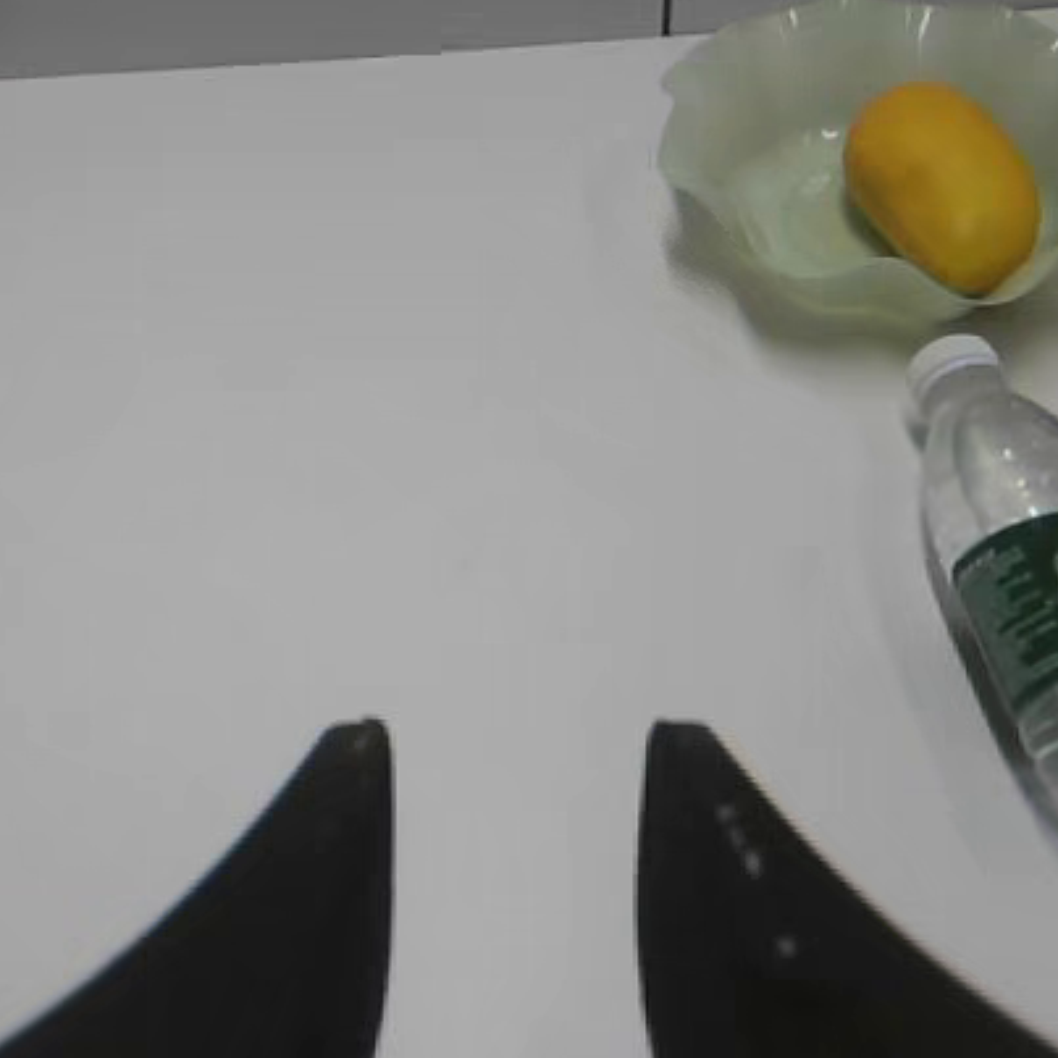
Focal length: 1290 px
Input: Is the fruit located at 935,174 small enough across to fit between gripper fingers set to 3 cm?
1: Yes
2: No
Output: 2: No
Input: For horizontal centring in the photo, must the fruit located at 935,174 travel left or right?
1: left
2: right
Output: 1: left
